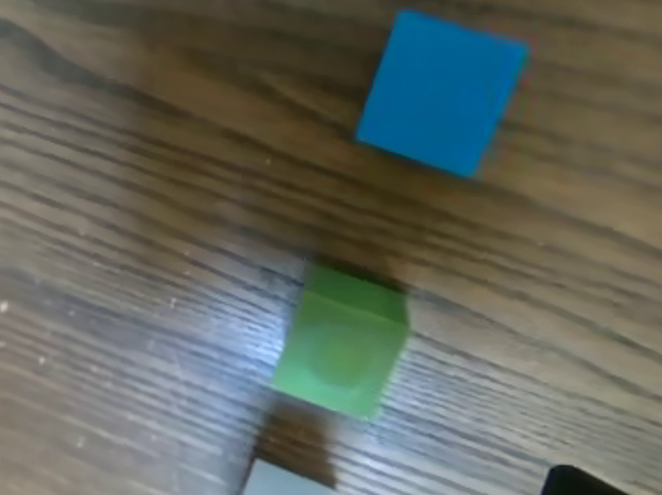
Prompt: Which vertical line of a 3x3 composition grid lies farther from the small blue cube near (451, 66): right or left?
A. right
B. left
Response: B.

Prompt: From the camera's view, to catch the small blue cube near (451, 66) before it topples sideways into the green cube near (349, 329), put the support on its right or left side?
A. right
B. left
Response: B.

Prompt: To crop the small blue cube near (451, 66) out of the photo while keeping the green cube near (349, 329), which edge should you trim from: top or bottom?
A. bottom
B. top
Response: B.

